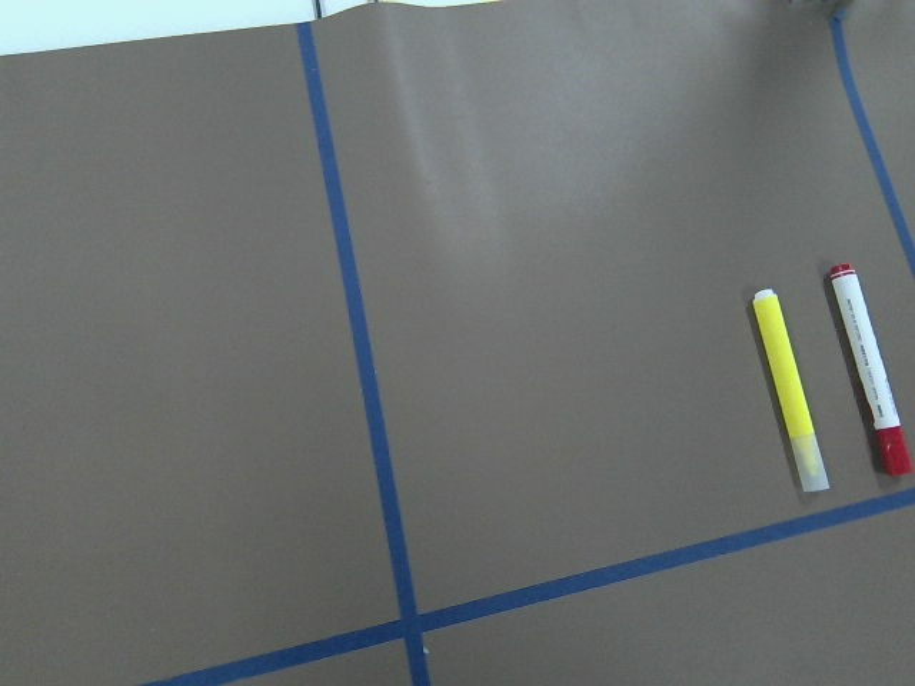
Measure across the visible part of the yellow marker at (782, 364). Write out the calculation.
Actual span ≈ 13.0 cm
Endpoints: (762, 290), (817, 491)
Span in the image = √((817 - 762)² + (491 - 290)²) = 208 px
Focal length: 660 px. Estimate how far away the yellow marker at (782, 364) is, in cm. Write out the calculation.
Distance = focal length · actual span / span in the image = 660 · 13.0 / 208 = 41.2 cm
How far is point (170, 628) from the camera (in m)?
0.350
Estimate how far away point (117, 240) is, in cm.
39.7
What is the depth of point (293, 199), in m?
0.416
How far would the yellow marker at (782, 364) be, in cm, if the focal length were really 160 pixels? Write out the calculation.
Distance = focal length · actual span / span in the image = 160 · 13.0 / 208 = 10.0 cm
